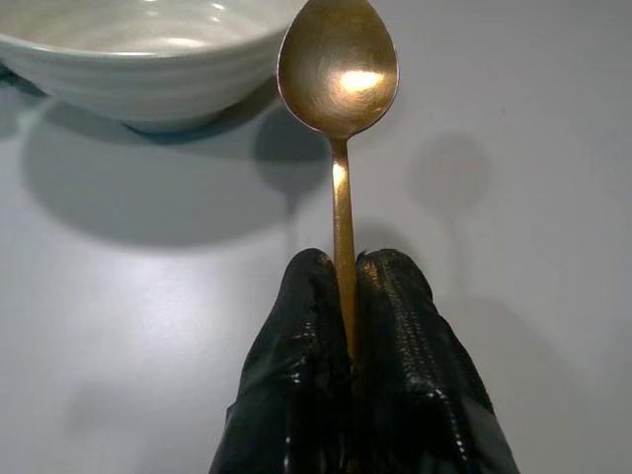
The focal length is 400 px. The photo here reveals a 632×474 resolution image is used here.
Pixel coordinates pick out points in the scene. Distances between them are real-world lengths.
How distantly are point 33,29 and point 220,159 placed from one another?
11.5 cm

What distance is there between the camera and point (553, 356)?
0.462 ft

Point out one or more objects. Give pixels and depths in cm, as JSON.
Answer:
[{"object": "gold spoon", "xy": [339, 70], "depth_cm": 12.8}]

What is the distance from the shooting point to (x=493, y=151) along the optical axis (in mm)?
215

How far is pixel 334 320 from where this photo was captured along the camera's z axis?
0.07 meters

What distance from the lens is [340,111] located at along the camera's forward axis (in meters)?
0.13

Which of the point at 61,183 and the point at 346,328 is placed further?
the point at 61,183

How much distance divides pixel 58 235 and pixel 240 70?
0.320 ft

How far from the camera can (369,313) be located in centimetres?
7.7

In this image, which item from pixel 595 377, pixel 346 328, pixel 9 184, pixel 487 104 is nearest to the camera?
pixel 346 328

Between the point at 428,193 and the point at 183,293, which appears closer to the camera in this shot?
the point at 183,293

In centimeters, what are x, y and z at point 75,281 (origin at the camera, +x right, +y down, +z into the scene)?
(-8.7, 1.7, 14.3)

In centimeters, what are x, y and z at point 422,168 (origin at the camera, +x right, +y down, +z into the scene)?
(5.3, -3.3, 20.0)

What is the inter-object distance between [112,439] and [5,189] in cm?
12.0

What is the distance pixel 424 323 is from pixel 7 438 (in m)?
0.12

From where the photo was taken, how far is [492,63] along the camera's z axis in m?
0.28

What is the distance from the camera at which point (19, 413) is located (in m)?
0.12

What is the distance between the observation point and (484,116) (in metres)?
0.24
